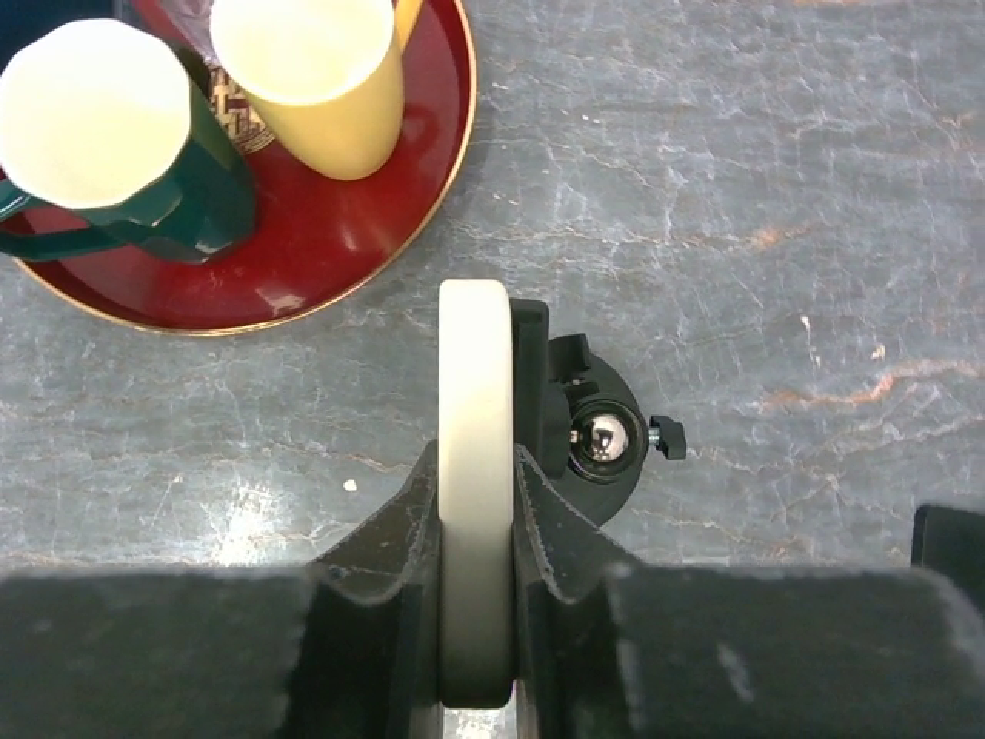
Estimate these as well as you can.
Forward distance along the approach axis, fingertips to the yellow mug at (x=316, y=65), in centimeters? 19.5
What's the camera depth reading for the green mug at (x=111, y=137), in centimeters? 24.7
how far sideways is the green mug at (x=111, y=137) from the tool tip
[centimeters] Positive means right. -15.4
